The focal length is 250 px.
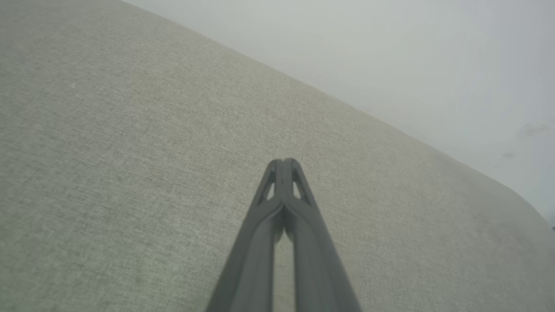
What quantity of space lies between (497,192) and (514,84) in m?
0.332

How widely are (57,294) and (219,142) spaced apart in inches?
5.99

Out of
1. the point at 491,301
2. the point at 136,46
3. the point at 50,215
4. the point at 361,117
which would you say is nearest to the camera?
the point at 50,215

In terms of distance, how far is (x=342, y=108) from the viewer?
0.432 m

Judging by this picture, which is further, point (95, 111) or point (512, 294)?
point (512, 294)

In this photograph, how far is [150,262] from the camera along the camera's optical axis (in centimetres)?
15.8

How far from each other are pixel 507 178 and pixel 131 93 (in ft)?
3.473

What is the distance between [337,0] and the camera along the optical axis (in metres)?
0.524

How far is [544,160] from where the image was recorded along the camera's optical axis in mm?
712

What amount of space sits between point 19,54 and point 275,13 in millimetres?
465

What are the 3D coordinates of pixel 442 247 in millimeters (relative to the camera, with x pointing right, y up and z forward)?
(184, -103, 270)

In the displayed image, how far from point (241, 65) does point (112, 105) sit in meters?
0.218

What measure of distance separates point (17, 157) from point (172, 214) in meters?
0.105

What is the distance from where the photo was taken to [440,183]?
372 mm

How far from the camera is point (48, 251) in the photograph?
142 millimetres

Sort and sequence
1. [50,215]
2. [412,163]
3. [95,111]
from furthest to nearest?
[412,163] > [95,111] > [50,215]

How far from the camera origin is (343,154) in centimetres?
31.6

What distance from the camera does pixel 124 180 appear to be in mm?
183

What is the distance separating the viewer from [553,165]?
71.8cm

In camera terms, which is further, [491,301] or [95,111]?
[491,301]

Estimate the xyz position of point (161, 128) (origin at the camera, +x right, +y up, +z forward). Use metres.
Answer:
(-0.103, 0.024, 0.227)

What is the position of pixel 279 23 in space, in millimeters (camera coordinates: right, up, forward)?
(4, 308, 569)

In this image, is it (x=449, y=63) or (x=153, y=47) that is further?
(x=449, y=63)
